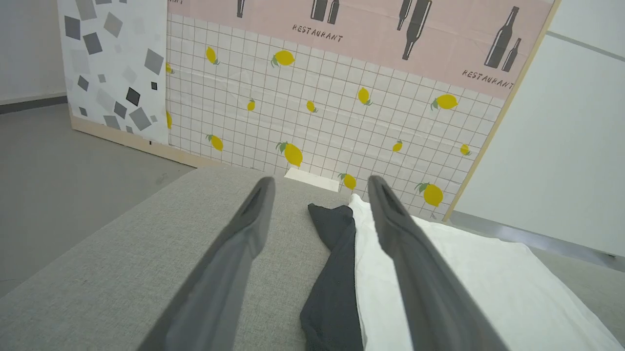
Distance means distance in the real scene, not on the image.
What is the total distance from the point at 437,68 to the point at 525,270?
0.669 metres

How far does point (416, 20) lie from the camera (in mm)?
766

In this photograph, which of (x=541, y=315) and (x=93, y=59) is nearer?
(x=541, y=315)

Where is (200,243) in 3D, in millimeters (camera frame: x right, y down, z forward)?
(-138, 96, 297)

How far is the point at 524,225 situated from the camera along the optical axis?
113.8cm

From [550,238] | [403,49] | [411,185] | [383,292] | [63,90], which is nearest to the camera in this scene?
[383,292]

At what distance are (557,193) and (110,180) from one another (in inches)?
76.87

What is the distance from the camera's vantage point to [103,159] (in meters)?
1.065

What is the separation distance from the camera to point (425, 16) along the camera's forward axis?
2.493 ft

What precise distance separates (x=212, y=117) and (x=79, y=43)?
0.671m

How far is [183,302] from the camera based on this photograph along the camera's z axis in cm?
5.8

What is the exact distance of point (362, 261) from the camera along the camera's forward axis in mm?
321

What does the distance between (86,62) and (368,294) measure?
1434 mm

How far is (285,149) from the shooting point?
102.0cm

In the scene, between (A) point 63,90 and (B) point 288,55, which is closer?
(B) point 288,55

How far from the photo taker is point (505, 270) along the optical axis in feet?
1.213

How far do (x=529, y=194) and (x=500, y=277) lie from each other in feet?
3.366

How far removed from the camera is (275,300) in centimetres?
24.8

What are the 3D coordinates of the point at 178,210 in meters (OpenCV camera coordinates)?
(-0.192, 0.064, 0.346)

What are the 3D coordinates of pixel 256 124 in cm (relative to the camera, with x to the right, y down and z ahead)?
(-22.8, -17.8, 99.9)

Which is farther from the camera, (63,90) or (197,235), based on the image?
(63,90)

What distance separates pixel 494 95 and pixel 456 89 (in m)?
0.130

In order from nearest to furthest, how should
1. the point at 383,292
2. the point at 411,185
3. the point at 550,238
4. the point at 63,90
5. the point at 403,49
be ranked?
the point at 383,292 → the point at 403,49 → the point at 411,185 → the point at 550,238 → the point at 63,90
